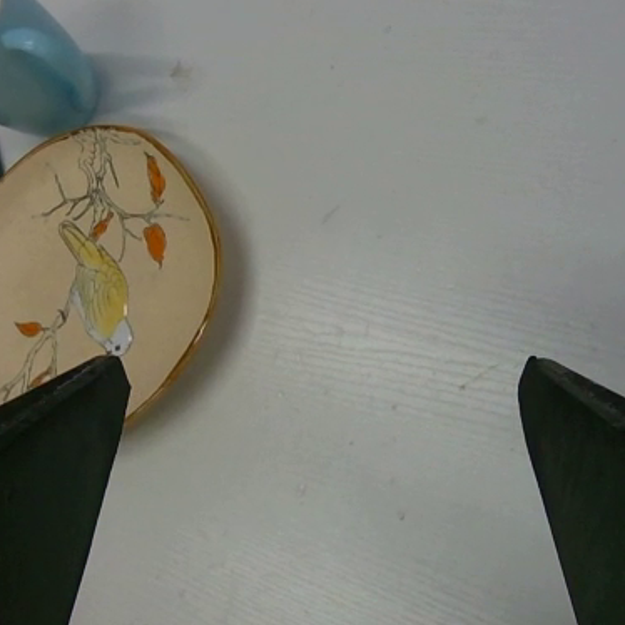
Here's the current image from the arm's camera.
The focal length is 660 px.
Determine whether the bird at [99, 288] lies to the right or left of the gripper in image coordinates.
left
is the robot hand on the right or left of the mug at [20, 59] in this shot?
right
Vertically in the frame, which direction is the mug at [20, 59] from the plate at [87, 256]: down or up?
up
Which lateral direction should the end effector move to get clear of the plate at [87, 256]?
right
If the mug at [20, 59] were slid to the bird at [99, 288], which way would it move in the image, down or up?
down
